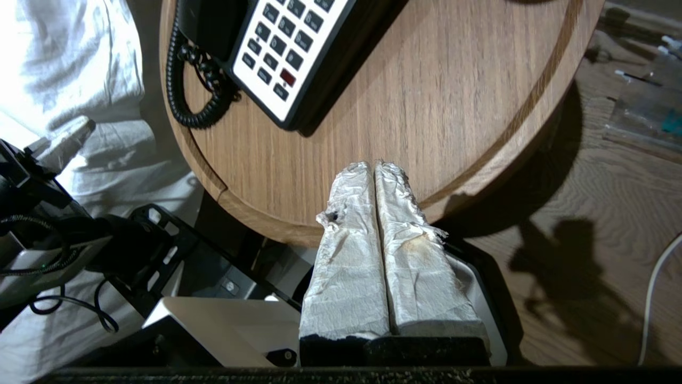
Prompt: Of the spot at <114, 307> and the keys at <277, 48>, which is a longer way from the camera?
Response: Looks like the spot at <114, 307>.

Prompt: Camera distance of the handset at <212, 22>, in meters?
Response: Roughly 0.270 meters.

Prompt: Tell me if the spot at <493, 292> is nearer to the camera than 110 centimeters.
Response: yep

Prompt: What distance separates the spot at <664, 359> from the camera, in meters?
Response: About 0.663 meters.

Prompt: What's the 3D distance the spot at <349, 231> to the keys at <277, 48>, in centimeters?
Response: About 21.8 centimeters.

